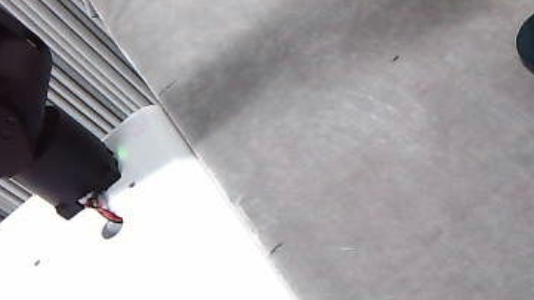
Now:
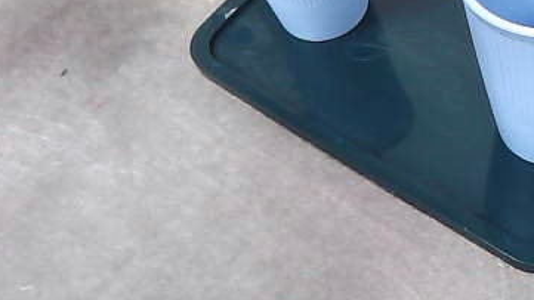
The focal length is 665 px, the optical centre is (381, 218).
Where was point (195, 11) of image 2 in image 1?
[526, 2]
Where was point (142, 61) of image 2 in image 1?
[467, 50]
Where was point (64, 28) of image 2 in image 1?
[399, 17]
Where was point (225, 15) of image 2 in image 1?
out of view
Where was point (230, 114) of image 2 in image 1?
out of view
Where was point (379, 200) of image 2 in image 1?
out of view
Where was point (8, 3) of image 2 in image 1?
out of view
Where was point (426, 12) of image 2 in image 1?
out of view
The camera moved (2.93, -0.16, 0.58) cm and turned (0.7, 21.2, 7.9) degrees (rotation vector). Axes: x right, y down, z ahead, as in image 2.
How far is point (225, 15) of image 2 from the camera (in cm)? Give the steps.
Same point in image 1: out of view, so can't triangulate
Depth ~ 41.3 cm
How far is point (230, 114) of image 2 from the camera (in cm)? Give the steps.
Same point in image 1: out of view, so can't triangulate
Depth ~ 38.7 cm
